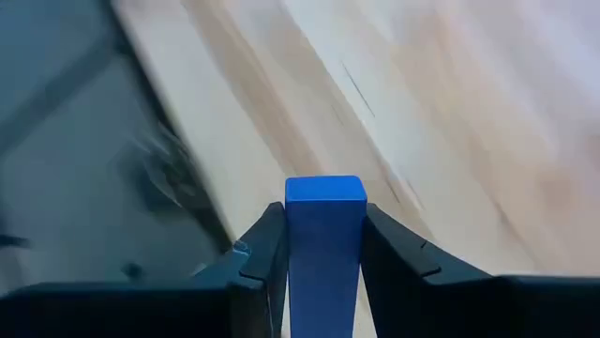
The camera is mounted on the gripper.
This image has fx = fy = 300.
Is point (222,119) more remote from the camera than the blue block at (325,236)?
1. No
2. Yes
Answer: 2. Yes
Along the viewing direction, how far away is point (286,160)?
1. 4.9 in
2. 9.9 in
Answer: 2. 9.9 in
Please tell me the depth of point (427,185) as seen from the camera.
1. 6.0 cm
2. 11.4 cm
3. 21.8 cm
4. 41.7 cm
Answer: 3. 21.8 cm
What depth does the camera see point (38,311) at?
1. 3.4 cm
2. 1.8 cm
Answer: 1. 3.4 cm
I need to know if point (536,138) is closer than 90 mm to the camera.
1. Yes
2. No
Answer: 2. No
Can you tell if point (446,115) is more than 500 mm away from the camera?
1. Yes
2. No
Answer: 2. No
